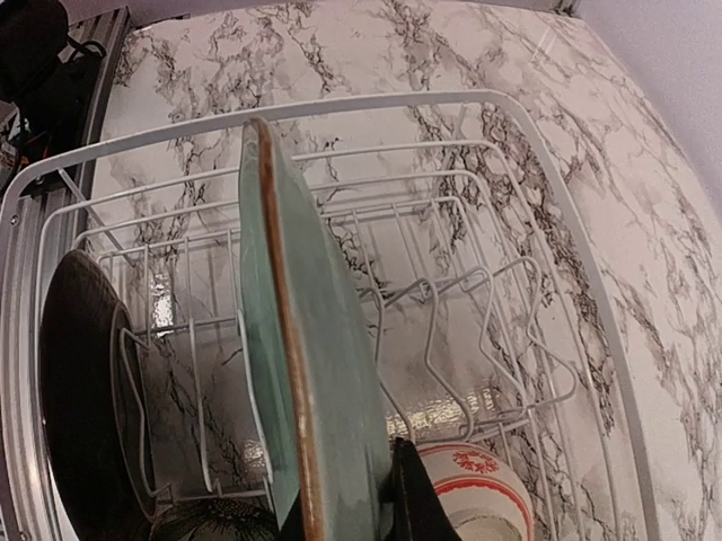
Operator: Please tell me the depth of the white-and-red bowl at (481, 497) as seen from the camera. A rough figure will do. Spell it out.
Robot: sixteen centimetres
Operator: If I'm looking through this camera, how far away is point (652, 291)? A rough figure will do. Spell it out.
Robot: thirty centimetres
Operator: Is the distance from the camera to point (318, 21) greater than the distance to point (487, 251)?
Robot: yes
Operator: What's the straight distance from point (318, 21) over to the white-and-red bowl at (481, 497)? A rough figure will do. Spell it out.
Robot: forty-seven centimetres
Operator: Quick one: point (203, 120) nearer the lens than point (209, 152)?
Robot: yes
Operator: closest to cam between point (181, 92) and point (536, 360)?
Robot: point (536, 360)
